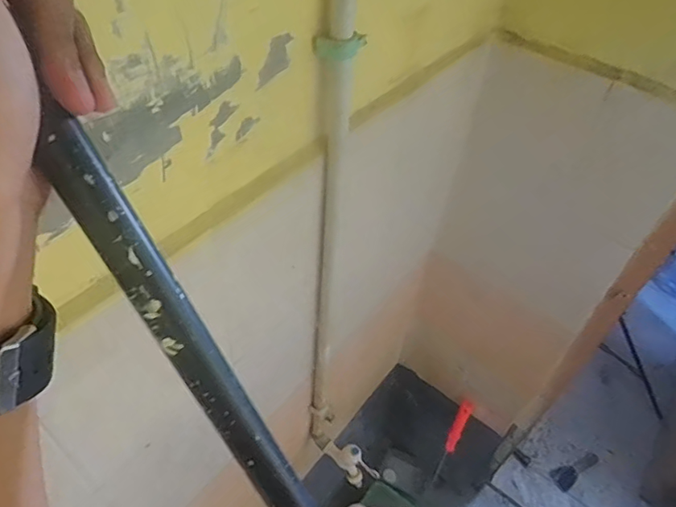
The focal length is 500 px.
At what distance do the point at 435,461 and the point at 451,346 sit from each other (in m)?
0.674

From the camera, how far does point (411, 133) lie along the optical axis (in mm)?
972

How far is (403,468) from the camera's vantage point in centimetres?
181.4

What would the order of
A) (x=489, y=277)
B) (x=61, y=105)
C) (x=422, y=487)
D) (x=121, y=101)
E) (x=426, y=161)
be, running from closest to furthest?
(x=61, y=105)
(x=121, y=101)
(x=426, y=161)
(x=489, y=277)
(x=422, y=487)

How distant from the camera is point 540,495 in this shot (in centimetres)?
183.0

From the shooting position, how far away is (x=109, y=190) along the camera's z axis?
17.4cm

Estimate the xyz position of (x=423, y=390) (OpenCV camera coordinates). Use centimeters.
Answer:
(29.0, 46.4, 169.6)

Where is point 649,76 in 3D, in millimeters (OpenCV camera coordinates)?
(443, -251, 713)

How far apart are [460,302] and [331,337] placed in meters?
0.383

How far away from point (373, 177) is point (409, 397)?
935mm

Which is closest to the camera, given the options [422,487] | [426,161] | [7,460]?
[7,460]

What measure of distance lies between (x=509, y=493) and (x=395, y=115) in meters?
1.493

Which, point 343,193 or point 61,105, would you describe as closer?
point 61,105

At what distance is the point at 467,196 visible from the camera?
3.329 feet

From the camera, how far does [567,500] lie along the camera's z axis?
1834mm

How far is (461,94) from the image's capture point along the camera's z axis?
2.873 feet

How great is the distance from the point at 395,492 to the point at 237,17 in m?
1.697

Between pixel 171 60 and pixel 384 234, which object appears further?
pixel 384 234

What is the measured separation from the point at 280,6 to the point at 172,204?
187mm

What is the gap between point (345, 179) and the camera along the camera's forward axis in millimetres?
1144

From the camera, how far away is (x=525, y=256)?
1.043 m

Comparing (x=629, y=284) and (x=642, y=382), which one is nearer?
(x=629, y=284)

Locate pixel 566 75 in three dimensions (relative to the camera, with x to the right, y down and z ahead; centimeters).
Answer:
(36.6, -28.6, 80.6)
